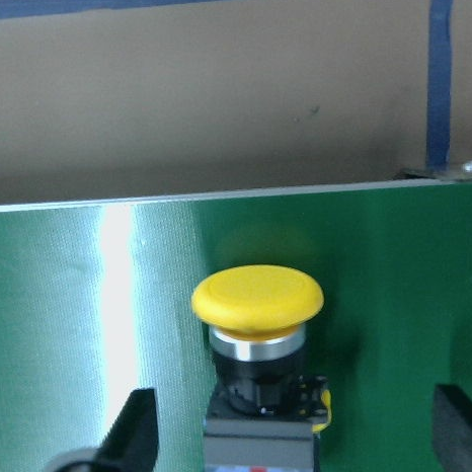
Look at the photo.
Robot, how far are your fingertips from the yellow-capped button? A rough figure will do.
4 cm

